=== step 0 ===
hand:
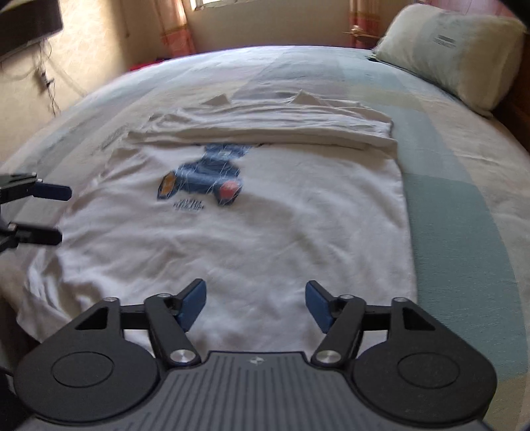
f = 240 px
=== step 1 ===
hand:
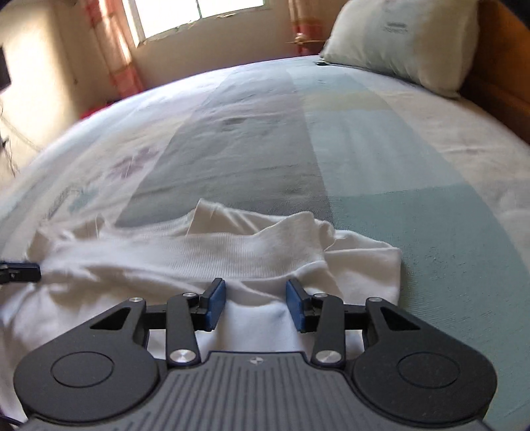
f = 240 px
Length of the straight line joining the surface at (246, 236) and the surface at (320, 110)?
Around 313 millimeters
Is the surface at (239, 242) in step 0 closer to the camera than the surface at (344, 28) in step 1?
Yep
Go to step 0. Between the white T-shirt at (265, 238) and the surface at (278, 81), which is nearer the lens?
The white T-shirt at (265, 238)
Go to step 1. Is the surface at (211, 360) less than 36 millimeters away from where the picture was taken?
Nope
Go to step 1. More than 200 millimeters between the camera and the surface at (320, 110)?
Yep
